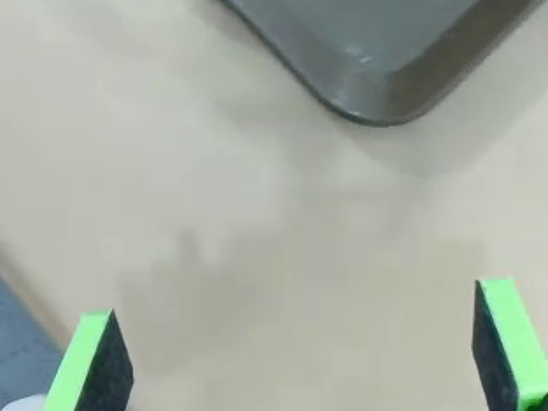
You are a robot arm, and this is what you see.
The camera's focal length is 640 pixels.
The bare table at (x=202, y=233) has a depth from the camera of 27 cm.
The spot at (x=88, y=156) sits 28 cm from the camera.
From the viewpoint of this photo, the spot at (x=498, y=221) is 27 cm away.
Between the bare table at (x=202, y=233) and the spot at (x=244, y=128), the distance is 5 cm.
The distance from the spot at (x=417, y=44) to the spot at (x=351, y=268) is 10 cm.
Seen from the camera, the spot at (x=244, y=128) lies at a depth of 27 cm.
